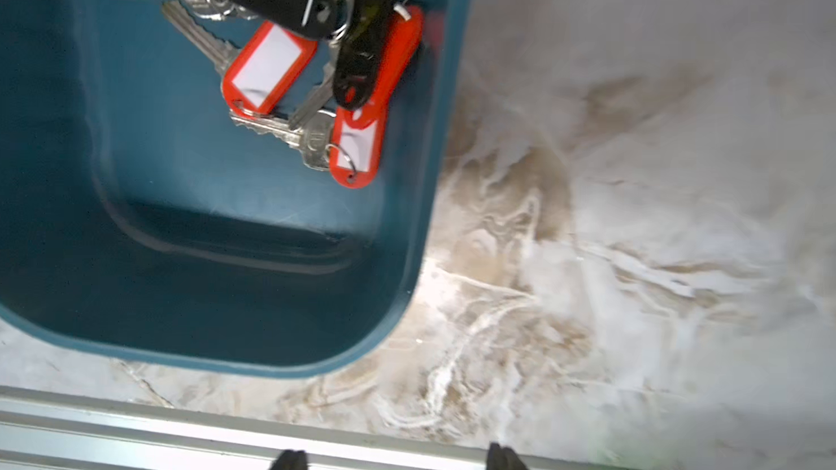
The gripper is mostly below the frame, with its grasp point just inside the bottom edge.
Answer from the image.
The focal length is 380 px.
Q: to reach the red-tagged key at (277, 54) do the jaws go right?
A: no
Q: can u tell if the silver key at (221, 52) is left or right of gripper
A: left
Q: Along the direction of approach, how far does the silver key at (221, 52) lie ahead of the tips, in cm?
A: 11.9 cm
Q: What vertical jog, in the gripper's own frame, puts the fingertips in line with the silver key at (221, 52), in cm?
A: up by 8.7 cm
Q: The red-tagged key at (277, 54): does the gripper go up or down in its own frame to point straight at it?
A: up
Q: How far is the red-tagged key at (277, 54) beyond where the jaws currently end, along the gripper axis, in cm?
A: 11.6 cm
